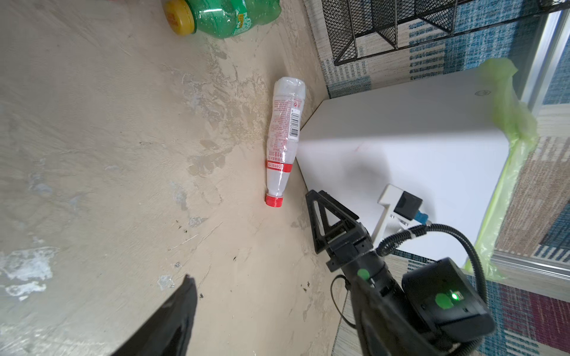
Query: the depth at the spot at column 431, row 44 (centimetres)? Leave out the unit.
Result: 41.0
Query: What's the distance from my viewpoint to the spot at column 502, row 254 (centimetres)? Leave out the unit.
Result: 67.1
Query: What's the camera's distance to the spot at column 131, row 138 (centimetres)? Leave out the unit.
Result: 20.0
Query: How far back from the lens is the spot at column 266, row 278 (centimetres)? Leave out the unit.
Result: 37.5
Query: The spot at column 173, row 174 closer than the spot at column 397, row 141?
Result: Yep.
Query: How far away from the viewer does the spot at column 56, row 337 sit (centimetres)? Leave out the unit.
Result: 16.6
Query: need distance the spot at column 266, row 278 to the spot at column 131, row 138
(in centimetres) Leave out the unit.
Result: 30.8
